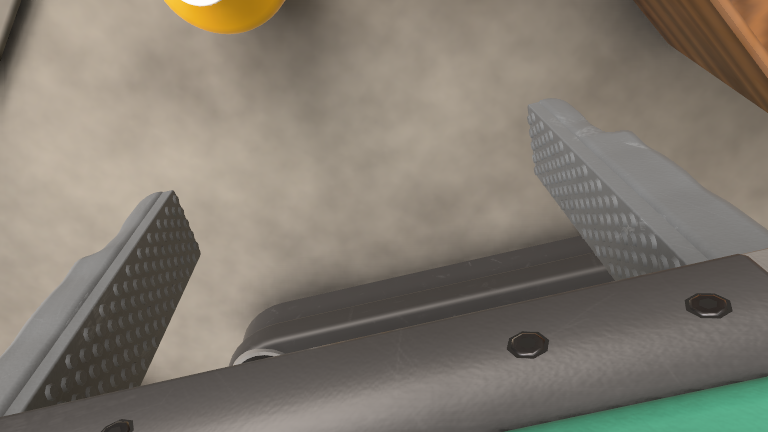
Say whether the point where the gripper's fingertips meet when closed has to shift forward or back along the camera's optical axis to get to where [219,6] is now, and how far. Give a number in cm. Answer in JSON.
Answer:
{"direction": "forward", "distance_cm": 17.0}

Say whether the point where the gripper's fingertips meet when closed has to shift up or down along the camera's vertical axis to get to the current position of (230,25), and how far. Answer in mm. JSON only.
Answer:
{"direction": "up", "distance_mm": 110}

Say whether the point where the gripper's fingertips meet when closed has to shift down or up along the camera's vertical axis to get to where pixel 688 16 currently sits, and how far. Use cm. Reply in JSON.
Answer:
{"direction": "up", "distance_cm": 12.7}

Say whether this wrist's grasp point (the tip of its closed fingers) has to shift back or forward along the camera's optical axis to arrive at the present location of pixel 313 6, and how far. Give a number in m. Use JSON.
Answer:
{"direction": "forward", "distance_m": 0.343}

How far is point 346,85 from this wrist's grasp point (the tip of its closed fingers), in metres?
0.40

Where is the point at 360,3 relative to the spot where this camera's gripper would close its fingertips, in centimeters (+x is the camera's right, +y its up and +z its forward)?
(-1.3, 18.0, 34.4)

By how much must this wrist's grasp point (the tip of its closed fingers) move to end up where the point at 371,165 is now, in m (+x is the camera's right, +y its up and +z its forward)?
(-0.004, 0.041, 0.415)

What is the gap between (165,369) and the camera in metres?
0.70

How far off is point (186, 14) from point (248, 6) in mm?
41

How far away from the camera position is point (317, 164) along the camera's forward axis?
597mm

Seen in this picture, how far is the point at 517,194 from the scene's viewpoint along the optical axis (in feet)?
2.05

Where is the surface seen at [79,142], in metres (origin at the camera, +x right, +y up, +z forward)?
(-0.294, 0.071, 0.571)

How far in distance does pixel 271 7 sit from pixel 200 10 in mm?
43

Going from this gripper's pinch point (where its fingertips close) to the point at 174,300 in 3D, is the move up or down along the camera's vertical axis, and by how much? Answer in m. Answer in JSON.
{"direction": "down", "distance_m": 0.034}

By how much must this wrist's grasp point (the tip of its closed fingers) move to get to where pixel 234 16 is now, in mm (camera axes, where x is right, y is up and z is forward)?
(-84, 113, 181)

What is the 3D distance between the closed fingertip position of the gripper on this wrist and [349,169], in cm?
41.8

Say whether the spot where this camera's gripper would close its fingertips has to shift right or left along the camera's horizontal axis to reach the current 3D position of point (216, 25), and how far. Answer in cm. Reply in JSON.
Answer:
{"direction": "left", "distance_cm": 9.7}

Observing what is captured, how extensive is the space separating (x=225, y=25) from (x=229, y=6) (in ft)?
0.06

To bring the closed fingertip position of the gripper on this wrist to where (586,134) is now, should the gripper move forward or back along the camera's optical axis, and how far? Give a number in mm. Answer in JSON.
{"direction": "back", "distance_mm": 41}

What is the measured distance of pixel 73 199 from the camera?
597 mm
